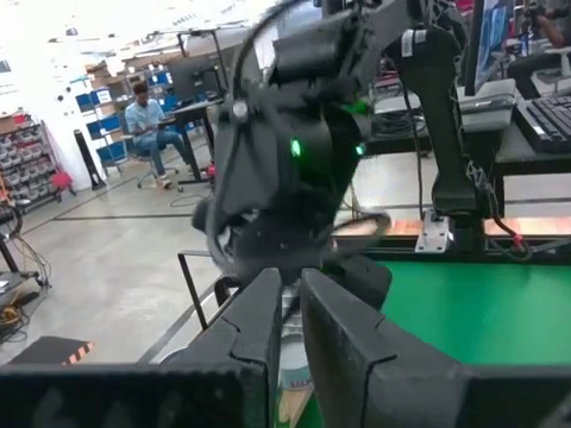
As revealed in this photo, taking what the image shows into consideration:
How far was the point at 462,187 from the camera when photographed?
0.62 meters

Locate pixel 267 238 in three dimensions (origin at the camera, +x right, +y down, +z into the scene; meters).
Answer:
(-0.014, 0.018, 0.282)

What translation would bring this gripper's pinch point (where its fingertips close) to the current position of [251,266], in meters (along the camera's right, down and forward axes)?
(-0.027, 0.019, 0.174)

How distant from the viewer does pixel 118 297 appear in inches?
106.01

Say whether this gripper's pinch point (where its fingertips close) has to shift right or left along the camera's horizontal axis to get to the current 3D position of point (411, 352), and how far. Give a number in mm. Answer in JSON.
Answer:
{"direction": "right", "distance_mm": 18}

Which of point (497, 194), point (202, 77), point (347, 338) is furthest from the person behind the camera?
point (202, 77)

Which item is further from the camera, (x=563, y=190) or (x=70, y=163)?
(x=70, y=163)

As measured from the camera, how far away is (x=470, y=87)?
844mm

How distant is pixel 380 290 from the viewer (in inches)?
12.70

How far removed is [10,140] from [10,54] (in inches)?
45.35

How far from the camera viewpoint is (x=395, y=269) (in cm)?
71.5

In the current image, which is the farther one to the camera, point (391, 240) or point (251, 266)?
point (391, 240)

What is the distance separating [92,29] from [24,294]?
4177 millimetres

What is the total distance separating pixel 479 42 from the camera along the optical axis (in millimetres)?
788

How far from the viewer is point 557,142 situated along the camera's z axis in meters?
0.89

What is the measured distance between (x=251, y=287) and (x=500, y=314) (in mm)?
572

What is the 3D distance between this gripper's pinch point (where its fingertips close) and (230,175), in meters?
0.17

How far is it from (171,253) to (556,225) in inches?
114.00

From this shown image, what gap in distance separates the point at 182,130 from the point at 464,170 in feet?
14.14

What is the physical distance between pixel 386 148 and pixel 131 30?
5.70m

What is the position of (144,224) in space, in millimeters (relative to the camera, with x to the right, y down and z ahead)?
(-1522, 109, 4045)

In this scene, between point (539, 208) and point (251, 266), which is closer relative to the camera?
point (251, 266)

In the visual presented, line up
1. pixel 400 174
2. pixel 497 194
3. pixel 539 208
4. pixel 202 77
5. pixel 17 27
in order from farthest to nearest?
1. pixel 17 27
2. pixel 202 77
3. pixel 400 174
4. pixel 539 208
5. pixel 497 194

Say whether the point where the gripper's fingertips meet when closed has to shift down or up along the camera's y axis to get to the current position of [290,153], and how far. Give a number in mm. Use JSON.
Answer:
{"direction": "up", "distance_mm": 58}

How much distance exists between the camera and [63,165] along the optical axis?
5.47 metres

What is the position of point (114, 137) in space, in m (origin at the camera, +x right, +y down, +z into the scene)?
(-2.652, -1.191, 5.787)

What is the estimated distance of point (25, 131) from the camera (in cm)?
508.6
